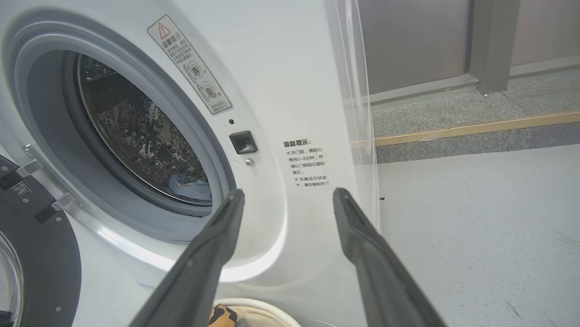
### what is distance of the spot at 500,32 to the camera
From the lens, the spot at 500,32 is about 27.9 inches away.

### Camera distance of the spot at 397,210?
The distance between the lens and the spot at 397,210 is 26.7 inches.

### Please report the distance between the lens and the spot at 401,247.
The estimated depth of the spot at 401,247 from the camera is 22.9 inches.

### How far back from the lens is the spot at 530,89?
Relative to the camera, the spot at 530,89 sits at a depth of 30.2 inches.

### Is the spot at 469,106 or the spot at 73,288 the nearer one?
Comparing the spot at 469,106 and the spot at 73,288, the smaller distance from the camera belongs to the spot at 73,288.

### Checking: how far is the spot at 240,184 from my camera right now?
The picture puts the spot at 240,184 at a depth of 9.8 inches.

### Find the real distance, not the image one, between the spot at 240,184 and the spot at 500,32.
The distance from the spot at 240,184 to the spot at 500,32 is 39.9 inches.

